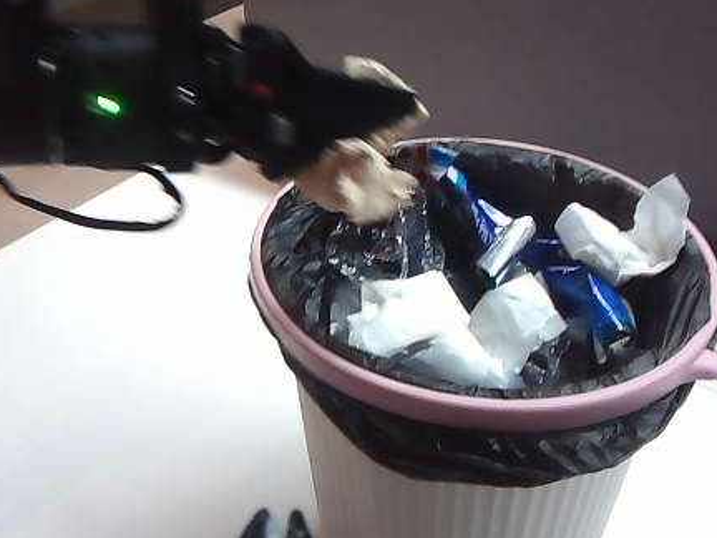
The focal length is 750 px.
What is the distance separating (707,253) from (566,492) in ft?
0.465

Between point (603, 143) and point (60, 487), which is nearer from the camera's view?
point (60, 487)

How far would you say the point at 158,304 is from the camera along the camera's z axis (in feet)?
2.611

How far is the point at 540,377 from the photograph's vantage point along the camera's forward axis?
14.22 inches

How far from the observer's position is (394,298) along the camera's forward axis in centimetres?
38.6

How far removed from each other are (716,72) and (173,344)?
569 mm

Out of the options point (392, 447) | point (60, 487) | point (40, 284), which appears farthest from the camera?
point (40, 284)

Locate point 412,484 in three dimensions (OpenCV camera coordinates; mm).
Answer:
(27, 107, 384)

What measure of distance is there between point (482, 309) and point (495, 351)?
2.8 cm

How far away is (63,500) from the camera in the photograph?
602 mm

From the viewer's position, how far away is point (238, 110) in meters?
0.306

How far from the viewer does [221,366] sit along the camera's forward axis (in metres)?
0.719

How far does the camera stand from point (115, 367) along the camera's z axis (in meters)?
0.722

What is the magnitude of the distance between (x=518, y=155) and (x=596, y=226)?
0.287 ft

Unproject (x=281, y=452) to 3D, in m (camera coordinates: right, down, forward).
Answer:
(-0.064, 0.152, 0.637)

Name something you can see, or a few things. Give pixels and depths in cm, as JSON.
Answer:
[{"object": "can", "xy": [468, 533], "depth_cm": 40.0}]

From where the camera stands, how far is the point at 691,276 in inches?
15.19

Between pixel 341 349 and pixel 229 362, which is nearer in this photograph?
pixel 341 349
